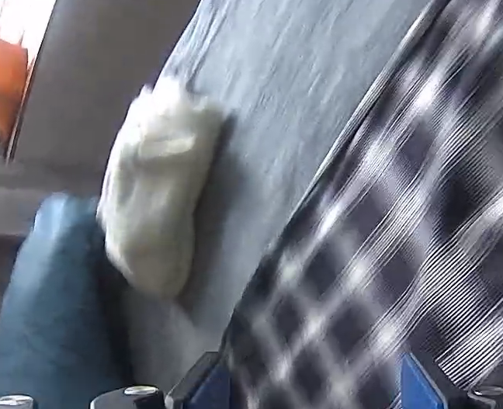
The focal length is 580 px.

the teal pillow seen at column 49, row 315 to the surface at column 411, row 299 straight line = 58 centimeters
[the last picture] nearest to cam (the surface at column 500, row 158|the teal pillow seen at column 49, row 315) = the surface at column 500, row 158
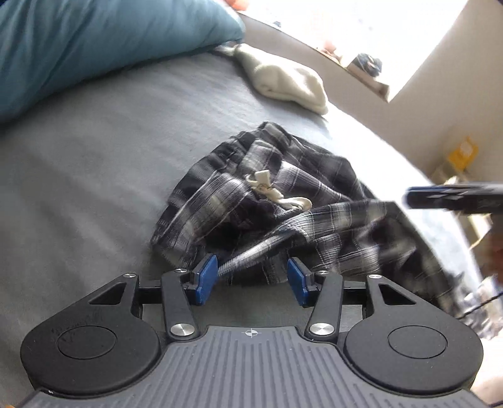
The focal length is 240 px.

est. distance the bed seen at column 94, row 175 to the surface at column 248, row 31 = 133 centimeters
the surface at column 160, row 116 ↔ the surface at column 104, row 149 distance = 9 centimeters
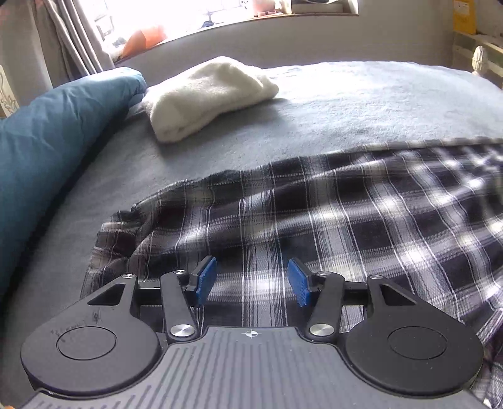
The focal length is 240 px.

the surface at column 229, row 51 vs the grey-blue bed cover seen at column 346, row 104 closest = the grey-blue bed cover seen at column 346, row 104
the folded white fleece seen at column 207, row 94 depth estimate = 34 centimeters
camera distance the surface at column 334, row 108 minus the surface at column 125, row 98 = -11 centimeters
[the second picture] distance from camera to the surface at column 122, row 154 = 20 centimeters
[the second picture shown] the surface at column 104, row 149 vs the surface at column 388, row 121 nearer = the surface at column 104, row 149
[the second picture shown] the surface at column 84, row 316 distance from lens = 6 centimeters
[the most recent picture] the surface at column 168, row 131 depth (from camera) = 35 centimeters
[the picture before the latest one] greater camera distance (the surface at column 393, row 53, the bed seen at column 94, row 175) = the surface at column 393, row 53
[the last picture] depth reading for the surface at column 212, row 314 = 16 centimeters
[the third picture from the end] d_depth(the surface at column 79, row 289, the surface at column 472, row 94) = 46 centimeters
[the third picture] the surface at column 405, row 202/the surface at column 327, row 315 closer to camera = the surface at column 327, row 315
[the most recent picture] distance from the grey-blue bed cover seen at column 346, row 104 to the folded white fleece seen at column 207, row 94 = 23 centimeters
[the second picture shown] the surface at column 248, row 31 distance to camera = 107 centimeters
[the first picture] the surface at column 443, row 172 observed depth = 35 centimeters
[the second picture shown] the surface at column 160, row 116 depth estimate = 26 centimeters
